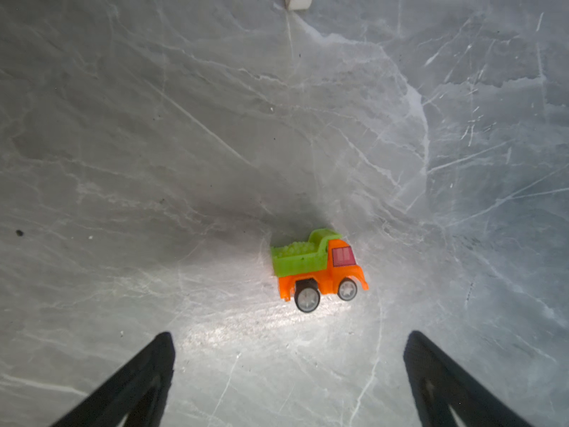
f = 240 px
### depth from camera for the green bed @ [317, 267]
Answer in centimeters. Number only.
12.4

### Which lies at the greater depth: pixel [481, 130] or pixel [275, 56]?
pixel [481, 130]

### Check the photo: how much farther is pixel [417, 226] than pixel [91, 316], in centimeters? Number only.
2.5

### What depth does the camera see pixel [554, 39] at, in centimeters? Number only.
15.6

